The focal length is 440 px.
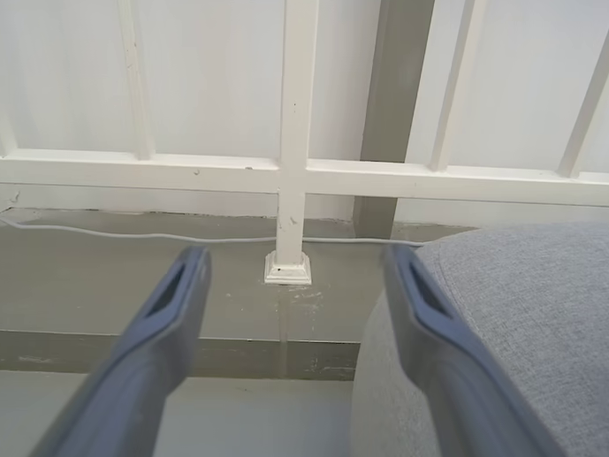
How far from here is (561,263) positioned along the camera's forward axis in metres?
0.28

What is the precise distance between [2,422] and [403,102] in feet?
2.46

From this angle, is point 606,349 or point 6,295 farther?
point 6,295

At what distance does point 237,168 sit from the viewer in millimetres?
587

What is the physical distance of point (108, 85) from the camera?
766mm

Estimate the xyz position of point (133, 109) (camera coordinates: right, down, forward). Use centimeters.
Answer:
(-22.3, -15.5, 54.5)

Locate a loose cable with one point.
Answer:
[114,235]

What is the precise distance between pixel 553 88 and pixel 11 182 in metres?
0.92

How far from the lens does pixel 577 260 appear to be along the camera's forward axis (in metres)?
0.28

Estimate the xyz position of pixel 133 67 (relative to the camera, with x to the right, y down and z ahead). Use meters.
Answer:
(-0.213, -0.199, 0.519)

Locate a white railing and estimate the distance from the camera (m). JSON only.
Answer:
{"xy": [293, 83], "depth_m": 0.537}

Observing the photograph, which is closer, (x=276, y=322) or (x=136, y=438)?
(x=136, y=438)

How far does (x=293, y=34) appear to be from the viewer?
0.51m

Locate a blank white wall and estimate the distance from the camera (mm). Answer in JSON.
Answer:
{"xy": [210, 22], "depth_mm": 725}

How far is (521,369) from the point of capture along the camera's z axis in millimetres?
222

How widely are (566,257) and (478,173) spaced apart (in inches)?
14.12

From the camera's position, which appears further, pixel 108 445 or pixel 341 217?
pixel 341 217

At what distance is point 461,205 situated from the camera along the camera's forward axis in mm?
869

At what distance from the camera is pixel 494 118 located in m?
0.84

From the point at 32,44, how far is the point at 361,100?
1.979 ft
